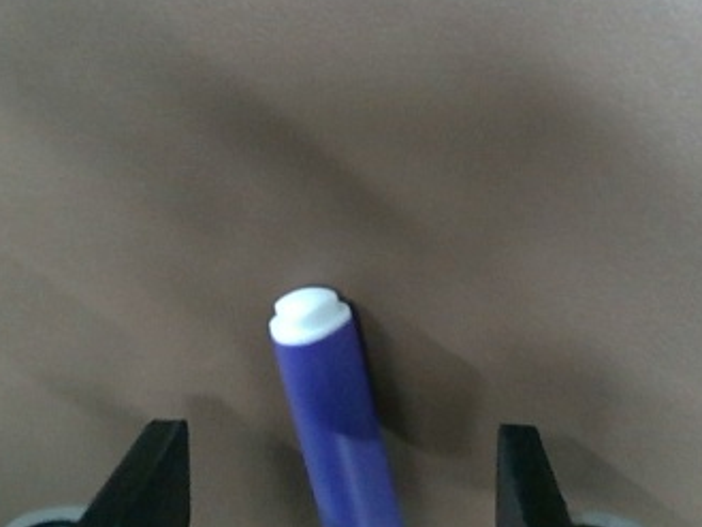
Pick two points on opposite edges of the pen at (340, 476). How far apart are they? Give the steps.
True size ≈ 1.5 cm
Edges: (312, 484), (388, 465)
Size in pixels = √((388 - 312)² + (484 - 465)²) = 78 px
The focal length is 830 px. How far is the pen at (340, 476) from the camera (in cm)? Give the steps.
Distance from the camera = focal length × true size / size in pixels = 830 × 1.5 / 78 = 16.0 cm
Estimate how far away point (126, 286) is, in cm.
16.2
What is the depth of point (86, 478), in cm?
17.4
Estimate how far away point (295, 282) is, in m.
0.158
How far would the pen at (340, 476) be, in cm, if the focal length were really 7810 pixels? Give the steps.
Distance from the camera = focal length × true size / size in pixels = 7810 × 1.5 / 78 = 150.2 cm
